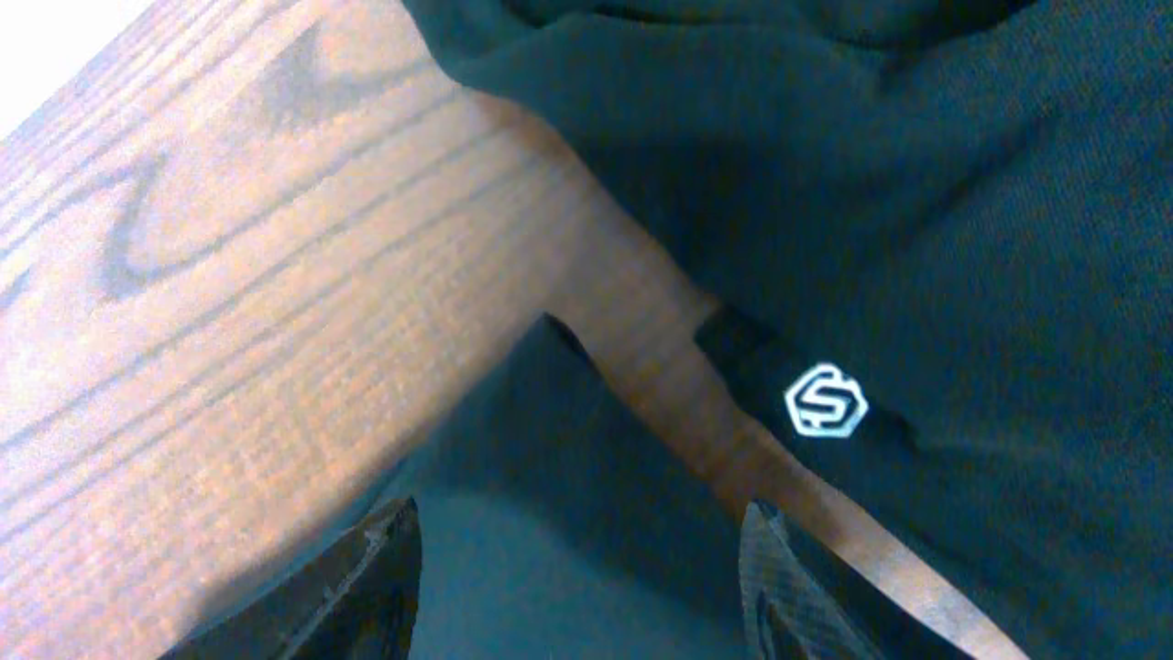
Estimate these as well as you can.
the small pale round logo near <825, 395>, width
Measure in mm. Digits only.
16
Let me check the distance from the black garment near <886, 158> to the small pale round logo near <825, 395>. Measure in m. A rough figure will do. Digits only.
0.05
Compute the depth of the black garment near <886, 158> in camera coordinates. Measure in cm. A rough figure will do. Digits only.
12
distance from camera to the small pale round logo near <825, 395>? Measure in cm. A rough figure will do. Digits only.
13
